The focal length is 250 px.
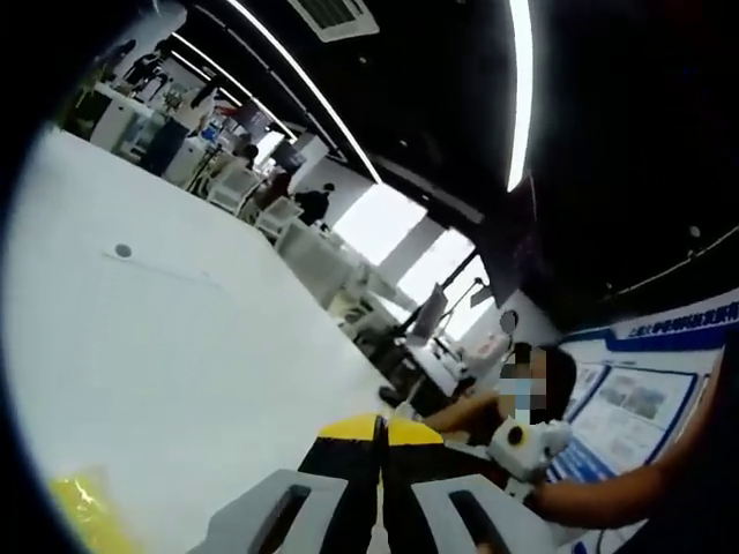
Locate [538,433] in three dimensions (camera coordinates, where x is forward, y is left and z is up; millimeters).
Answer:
(196, -169, -143)

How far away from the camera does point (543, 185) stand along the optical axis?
2088mm

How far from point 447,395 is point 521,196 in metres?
0.725

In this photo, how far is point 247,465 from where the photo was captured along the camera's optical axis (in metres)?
0.198

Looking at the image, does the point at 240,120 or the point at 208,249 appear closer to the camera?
the point at 208,249

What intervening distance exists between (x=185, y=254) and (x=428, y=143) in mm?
3631

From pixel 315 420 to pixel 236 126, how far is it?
334.3 cm

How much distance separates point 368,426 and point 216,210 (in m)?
1.041

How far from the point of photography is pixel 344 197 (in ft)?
17.648

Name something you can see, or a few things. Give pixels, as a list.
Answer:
- yellow block [87,508]

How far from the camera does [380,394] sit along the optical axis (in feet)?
2.052

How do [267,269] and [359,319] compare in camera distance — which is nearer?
[267,269]

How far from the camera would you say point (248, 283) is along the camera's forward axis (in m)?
0.574

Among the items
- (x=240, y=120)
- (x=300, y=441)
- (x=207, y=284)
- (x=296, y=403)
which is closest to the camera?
(x=300, y=441)

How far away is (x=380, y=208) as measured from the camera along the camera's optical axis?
5164mm

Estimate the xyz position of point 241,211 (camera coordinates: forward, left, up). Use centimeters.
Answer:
(267.6, 184.7, 117.9)

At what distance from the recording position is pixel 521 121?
3.871 ft

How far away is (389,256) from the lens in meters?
4.967
